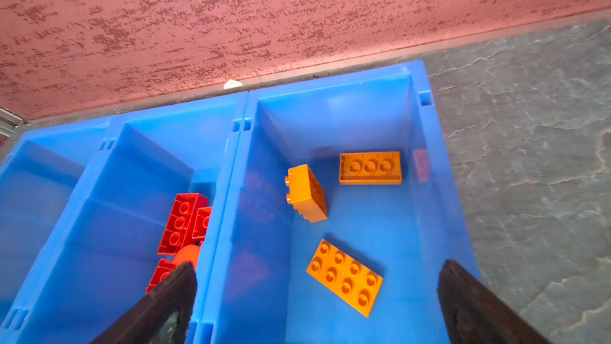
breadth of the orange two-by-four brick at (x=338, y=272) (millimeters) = 32
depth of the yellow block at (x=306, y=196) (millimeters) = 214
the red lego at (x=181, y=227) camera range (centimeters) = 28
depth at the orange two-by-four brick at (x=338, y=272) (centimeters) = 22
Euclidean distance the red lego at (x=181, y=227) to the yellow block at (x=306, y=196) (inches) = 6
